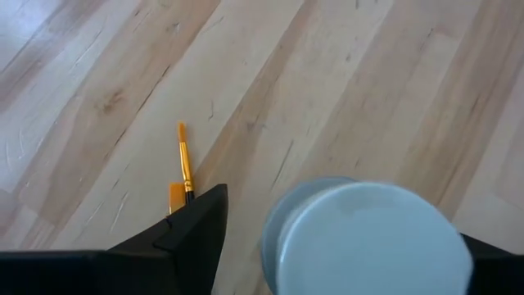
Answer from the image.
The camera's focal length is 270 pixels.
- side shift to align with the small white-capped paint bottle at (365, 238) (centimetres; count left as positive): -1
- finger alignment to the thin orange-handled brush at (183, 167) (centimetres; count left and up as positive): (+5, +0)
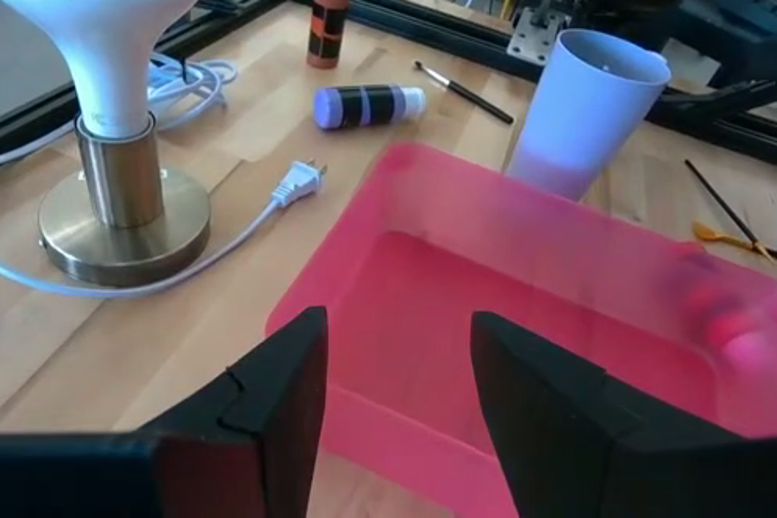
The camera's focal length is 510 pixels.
- side shift to align with the purple cup at (585, 111) (centimetres; use signs: + is left): -14
- finger alignment to the white ball-topped lamp at (108, 111) (centimetres; positive means left and up): (+13, +3)
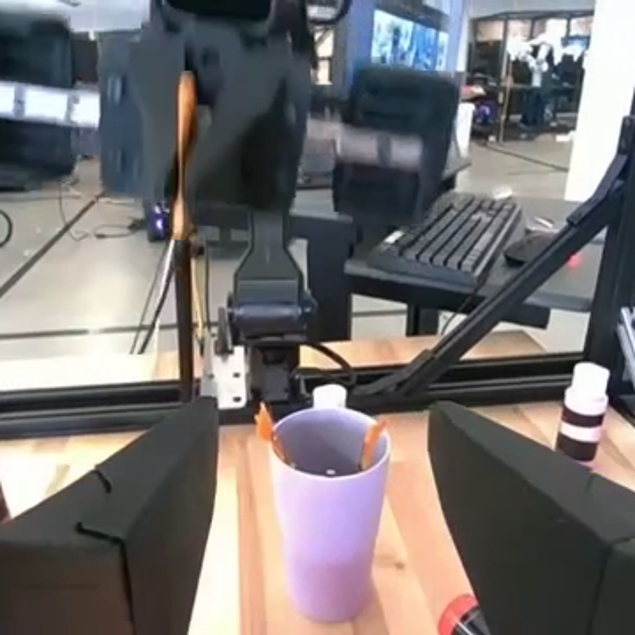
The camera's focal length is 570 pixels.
- side shift to align with the purple cup at (328, 503) (centimetres; use signs: + is left): -2
